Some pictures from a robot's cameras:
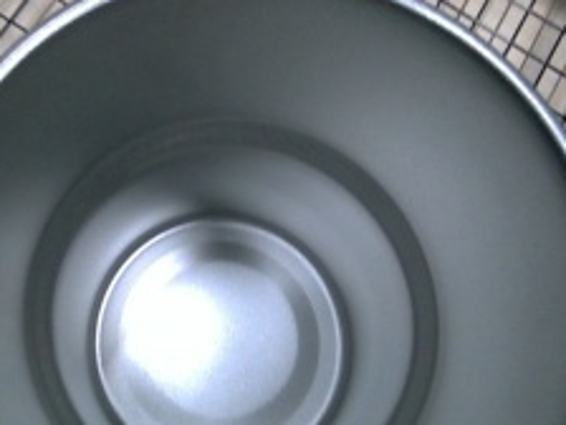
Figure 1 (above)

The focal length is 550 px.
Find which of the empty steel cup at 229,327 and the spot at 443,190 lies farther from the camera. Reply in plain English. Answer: The empty steel cup at 229,327 sits farther back.
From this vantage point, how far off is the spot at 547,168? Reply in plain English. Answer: Around 6.8 cm.
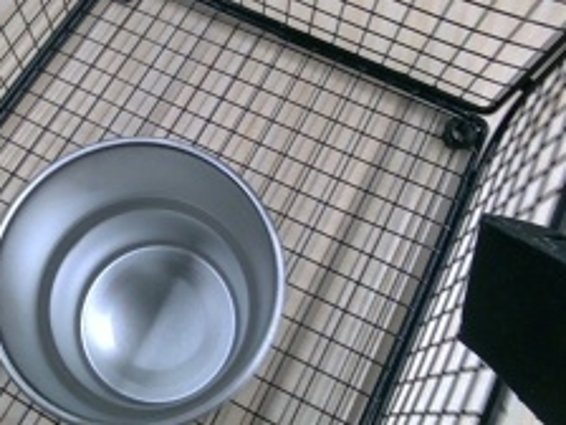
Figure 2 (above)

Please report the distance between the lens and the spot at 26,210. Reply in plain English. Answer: The camera is 14.5 cm from the spot at 26,210.
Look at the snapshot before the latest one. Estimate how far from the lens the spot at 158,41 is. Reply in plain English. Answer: 6.8 cm from the camera.
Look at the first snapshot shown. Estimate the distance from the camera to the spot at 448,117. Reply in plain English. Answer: I'd estimate 7.5 cm.
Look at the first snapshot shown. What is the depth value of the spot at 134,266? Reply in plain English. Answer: Roughly 9.8 cm from the viewpoint.
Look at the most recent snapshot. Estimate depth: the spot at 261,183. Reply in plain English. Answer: Depth: 25.1 cm.
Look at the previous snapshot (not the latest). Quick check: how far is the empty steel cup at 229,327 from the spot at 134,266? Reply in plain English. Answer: Approximately 2.1 cm.
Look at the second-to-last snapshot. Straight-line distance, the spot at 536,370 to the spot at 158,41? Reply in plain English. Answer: ~5.9 cm
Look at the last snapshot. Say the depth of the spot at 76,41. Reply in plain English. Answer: The depth is 26.5 cm.
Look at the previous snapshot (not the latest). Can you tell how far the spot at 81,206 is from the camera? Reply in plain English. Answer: Close to 8.2 cm.
